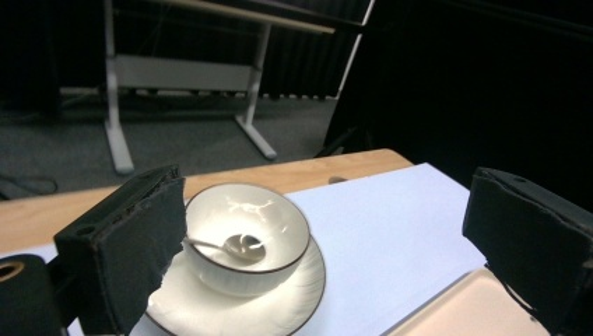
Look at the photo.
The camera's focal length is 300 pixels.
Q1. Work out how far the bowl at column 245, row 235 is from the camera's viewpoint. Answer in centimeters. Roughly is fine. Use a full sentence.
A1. The bowl at column 245, row 235 has a depth from the camera of 31 centimetres.

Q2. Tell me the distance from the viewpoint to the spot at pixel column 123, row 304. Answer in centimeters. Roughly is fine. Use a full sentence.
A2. The spot at pixel column 123, row 304 is at a depth of 7 centimetres.

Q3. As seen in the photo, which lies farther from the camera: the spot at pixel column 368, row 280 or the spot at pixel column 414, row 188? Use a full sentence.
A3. Of the spot at pixel column 368, row 280 and the spot at pixel column 414, row 188, the one farther from the camera is the spot at pixel column 414, row 188.

